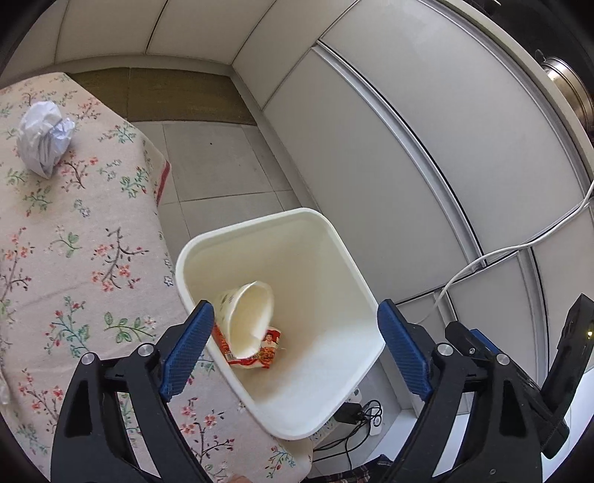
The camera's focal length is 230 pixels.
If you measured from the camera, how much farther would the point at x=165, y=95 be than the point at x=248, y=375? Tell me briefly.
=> Something like 7.8 inches.
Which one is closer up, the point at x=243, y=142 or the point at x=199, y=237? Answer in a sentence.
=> That's the point at x=199, y=237.
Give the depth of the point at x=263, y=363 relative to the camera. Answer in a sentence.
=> It's 15.2 inches away.
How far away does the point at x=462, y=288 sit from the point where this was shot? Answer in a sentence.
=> The camera is 15.1 inches from the point at x=462, y=288.
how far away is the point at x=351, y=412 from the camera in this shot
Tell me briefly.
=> Depth: 15.4 inches.
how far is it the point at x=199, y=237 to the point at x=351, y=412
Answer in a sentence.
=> It comes to 18.6 inches.
